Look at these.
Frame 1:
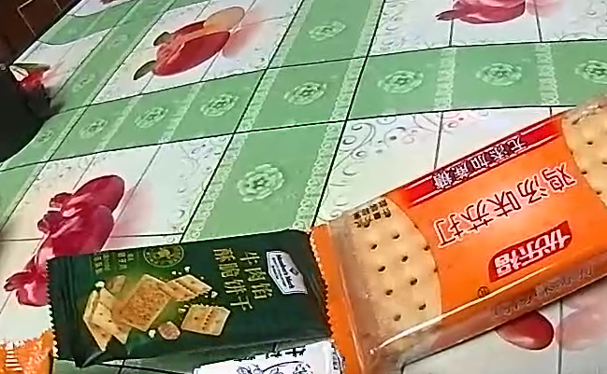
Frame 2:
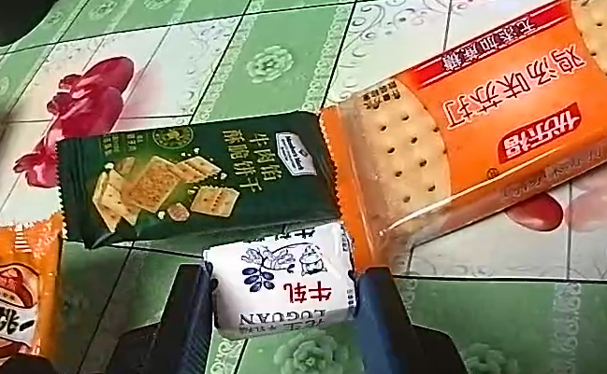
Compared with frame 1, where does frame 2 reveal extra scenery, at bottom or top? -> bottom
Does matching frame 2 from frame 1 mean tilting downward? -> yes
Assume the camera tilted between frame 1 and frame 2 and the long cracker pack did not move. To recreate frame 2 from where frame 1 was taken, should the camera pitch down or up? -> down
